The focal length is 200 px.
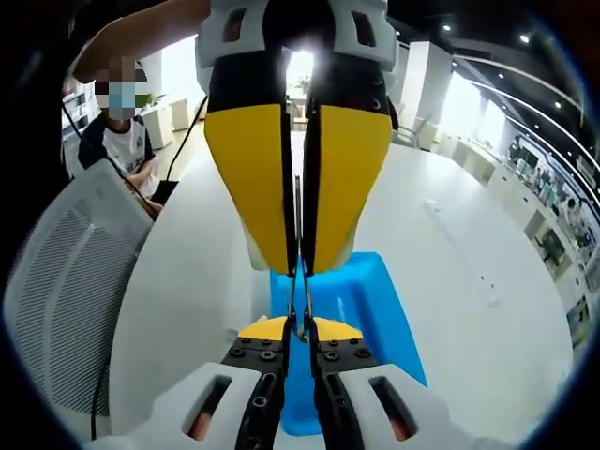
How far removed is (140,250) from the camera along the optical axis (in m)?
0.25

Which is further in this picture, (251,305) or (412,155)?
(412,155)

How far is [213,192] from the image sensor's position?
0.36 m

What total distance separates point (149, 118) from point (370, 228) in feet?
11.03

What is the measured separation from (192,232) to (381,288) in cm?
27.7

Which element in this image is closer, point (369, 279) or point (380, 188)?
point (369, 279)

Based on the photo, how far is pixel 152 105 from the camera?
223.7cm

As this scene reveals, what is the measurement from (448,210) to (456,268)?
205mm

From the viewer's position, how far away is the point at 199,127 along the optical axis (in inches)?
126.81

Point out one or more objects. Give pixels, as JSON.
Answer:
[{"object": "mesh chair", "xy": [66, 281]}]

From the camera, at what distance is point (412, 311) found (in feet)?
0.69

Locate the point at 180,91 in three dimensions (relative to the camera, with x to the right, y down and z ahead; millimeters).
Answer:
(-2526, -2864, 2789)

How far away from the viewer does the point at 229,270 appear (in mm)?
238

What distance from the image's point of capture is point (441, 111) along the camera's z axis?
262.5cm

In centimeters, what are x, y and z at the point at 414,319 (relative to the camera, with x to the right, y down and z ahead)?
(14.2, 11.4, 20.3)

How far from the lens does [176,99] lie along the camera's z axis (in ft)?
8.69

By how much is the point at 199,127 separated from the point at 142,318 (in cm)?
423.2

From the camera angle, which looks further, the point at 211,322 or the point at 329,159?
the point at 211,322
